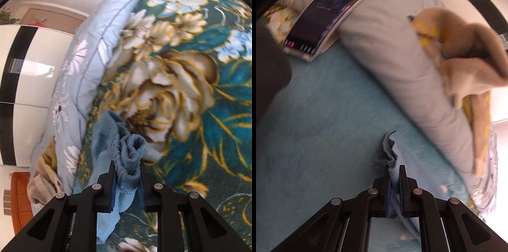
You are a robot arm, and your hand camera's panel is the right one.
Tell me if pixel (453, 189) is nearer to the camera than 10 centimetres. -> nope
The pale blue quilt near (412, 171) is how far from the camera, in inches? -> 7.2 inches
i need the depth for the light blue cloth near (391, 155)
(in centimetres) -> 14.6 centimetres
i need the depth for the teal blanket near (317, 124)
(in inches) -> 5.4 inches
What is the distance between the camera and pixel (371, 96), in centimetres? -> 19.1 centimetres
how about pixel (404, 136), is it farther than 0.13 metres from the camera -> yep
